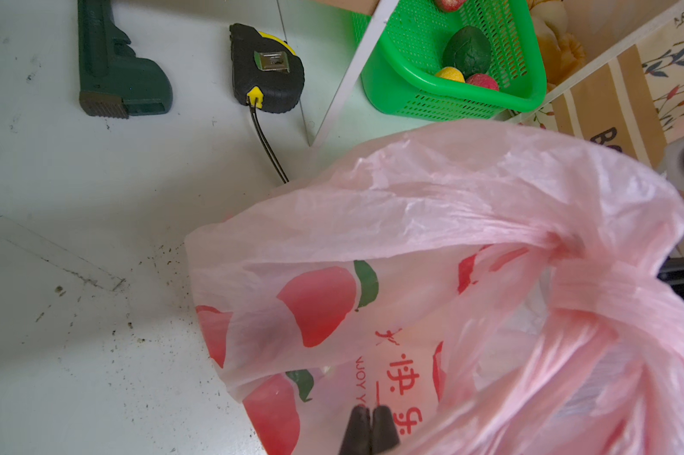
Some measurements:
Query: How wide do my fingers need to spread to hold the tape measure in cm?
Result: 6.8 cm.
